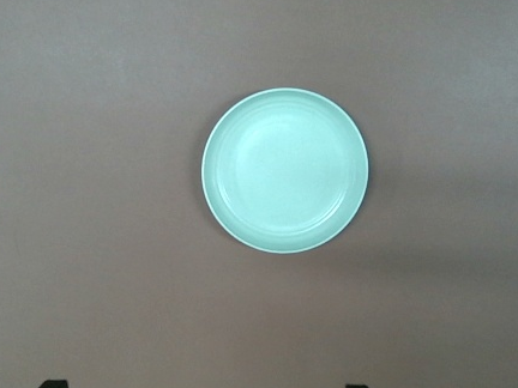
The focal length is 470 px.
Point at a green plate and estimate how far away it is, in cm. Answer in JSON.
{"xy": [284, 170], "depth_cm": 57.9}
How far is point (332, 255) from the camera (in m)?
0.610
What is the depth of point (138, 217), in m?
0.606
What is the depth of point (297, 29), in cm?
54.0
